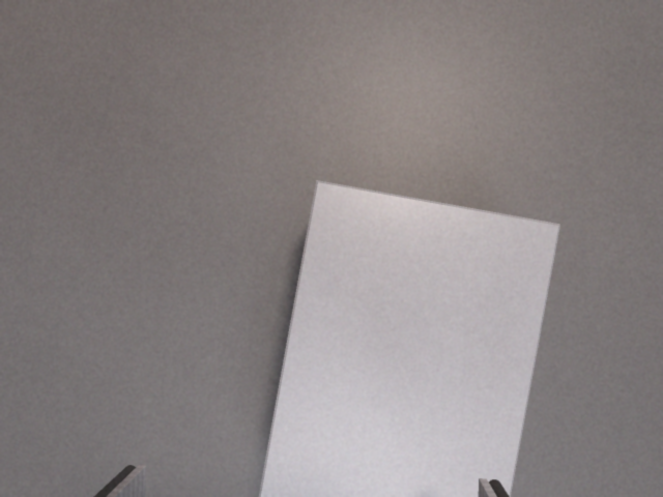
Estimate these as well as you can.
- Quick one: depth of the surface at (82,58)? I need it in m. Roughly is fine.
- Looks like 0.28 m.
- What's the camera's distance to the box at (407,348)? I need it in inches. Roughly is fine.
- 8 in from the camera.
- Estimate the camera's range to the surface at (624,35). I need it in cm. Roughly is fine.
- It's about 28 cm away.
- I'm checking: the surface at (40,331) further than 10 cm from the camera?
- yes
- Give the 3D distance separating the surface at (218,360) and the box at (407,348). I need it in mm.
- It's about 119 mm.
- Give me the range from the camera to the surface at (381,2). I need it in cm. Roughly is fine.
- The surface at (381,2) sits about 28 cm away.
